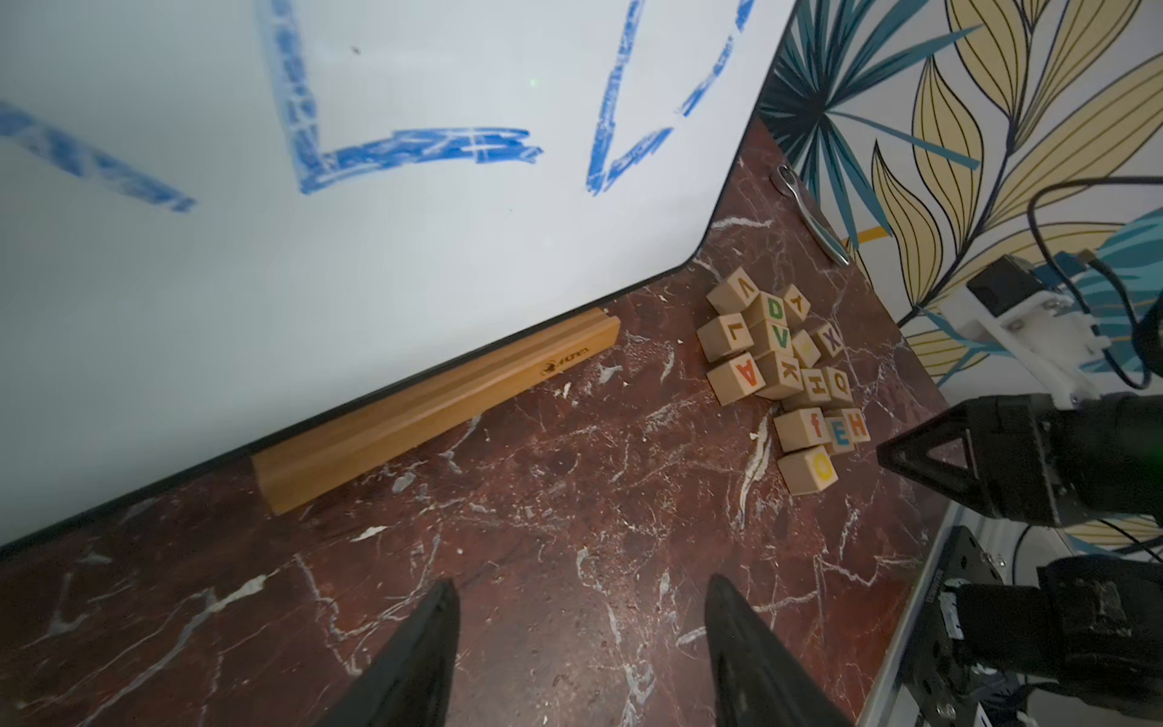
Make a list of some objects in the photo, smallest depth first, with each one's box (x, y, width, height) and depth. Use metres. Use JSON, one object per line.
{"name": "whiteboard", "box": [0, 0, 794, 543], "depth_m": 0.115}
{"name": "wooden letter block", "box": [707, 353, 59, 52], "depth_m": 0.336}
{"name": "wooden letter block", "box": [777, 446, 61, 49], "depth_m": 0.338}
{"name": "wooden letter block", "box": [697, 313, 57, 49], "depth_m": 0.347}
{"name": "wooden letter block", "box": [774, 408, 56, 44], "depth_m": 0.353}
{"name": "wooden letter block", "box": [755, 353, 48, 47], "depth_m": 0.360}
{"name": "wooden letter block", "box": [823, 417, 32, 39], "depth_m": 0.365}
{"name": "wooden letter block", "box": [749, 322, 46, 37], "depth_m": 0.371}
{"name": "wooden letter block", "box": [784, 368, 47, 41], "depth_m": 0.373}
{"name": "wooden letter block", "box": [707, 267, 52, 47], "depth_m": 0.374}
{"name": "wooden letter block", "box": [839, 408, 32, 35], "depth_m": 0.384}
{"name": "wooden letter block", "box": [743, 291, 44, 37], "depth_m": 0.386}
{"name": "wooden letter block", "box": [791, 330, 30, 38], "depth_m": 0.389}
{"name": "wooden letter block", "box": [823, 367, 30, 40], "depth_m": 0.393}
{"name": "wooden letter block", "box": [780, 284, 31, 43], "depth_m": 0.408}
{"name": "wooden letter block", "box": [812, 323, 32, 34], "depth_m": 0.414}

